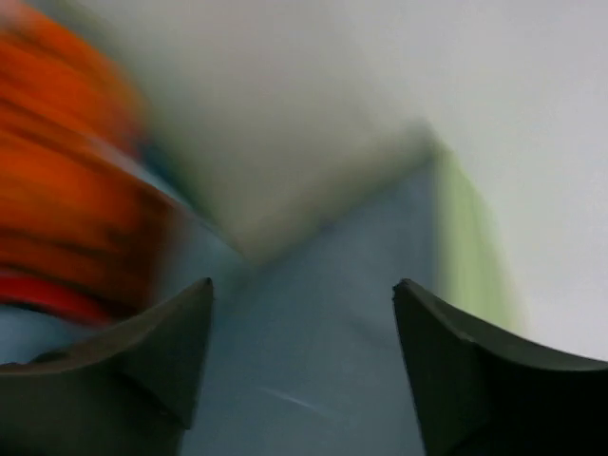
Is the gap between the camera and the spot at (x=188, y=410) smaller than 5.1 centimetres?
no
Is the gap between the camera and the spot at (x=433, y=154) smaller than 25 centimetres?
no
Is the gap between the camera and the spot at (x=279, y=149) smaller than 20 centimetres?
no
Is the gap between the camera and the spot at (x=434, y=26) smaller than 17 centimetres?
no
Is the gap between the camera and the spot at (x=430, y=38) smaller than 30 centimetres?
no
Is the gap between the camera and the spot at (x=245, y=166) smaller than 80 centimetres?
yes
